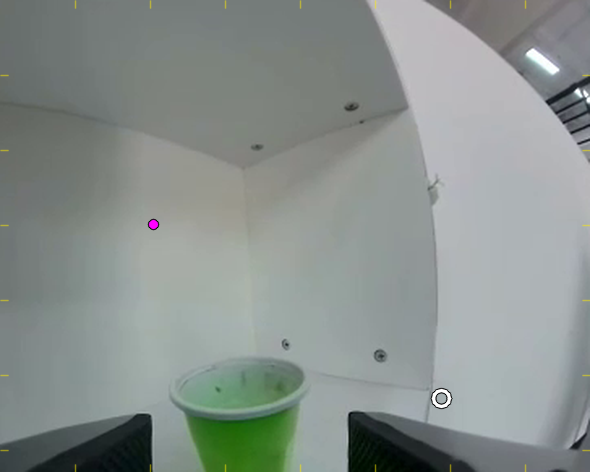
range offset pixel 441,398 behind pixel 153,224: 24.4 cm
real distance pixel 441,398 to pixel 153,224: 69.4 cm
